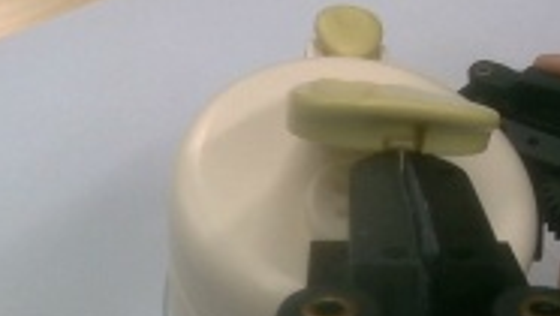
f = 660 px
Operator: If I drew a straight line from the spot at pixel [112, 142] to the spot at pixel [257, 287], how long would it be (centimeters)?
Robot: about 20.3 centimeters
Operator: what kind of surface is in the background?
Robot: it's a plain, pale bluish-grey surface, with a bit of tan showing at the top left corner.
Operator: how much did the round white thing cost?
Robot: i can't tell its price from a photo.
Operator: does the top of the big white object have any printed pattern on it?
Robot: no, what's visible of it looks plain and smooth with no printed pattern.
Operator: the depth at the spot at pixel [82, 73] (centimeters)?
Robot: about 31.6 centimeters
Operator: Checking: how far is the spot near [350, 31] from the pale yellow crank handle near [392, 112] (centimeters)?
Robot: about 8.1 centimeters
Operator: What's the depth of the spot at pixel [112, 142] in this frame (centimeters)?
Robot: about 28.8 centimeters
